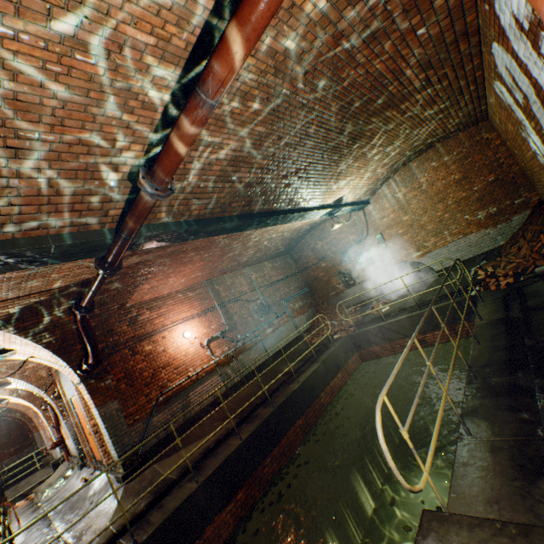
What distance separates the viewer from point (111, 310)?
6918mm

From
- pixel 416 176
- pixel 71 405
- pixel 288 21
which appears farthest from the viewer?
pixel 416 176

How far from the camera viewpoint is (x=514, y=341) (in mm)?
4676

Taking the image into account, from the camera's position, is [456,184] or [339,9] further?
[456,184]

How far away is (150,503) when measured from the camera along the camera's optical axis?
5.47m

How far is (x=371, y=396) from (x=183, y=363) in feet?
23.2

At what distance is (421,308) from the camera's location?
30.5 feet

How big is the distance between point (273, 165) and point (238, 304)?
6.95m

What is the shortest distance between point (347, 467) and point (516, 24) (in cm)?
988

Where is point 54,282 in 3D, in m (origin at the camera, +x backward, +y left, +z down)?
(-5.19, 4.14, 0.20)

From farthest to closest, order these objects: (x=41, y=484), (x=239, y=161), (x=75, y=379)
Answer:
(x=41, y=484) > (x=75, y=379) > (x=239, y=161)

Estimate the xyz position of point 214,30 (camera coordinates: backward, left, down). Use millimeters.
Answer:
(-2316, 489, -2059)

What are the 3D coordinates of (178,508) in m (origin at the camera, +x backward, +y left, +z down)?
(-5.04, 1.74, 4.39)

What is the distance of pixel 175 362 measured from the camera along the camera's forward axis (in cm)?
839

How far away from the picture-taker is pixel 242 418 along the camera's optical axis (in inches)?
295

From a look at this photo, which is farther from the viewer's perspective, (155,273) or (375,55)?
(155,273)

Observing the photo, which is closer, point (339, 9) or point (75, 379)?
point (339, 9)

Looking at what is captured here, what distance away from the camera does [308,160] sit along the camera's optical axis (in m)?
5.55

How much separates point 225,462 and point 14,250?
220 inches

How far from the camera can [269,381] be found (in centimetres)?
942

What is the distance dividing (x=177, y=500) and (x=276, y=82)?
7.21m

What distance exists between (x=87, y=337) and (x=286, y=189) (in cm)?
530

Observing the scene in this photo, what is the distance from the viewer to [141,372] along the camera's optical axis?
25.2 feet
